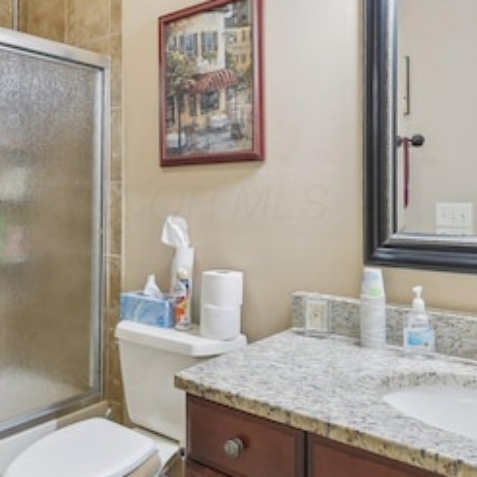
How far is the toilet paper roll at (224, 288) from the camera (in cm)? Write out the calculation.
Opposite edges: (200, 287), (244, 287)
True span ≈ 12.6 cm
Span in pixels = 244 - 200 = 44 px
Focal length ≈ 520 px
Distance from the camera = focal length × true span / span in pixels = 520 × 12.6 / 44 = 148.9 cm
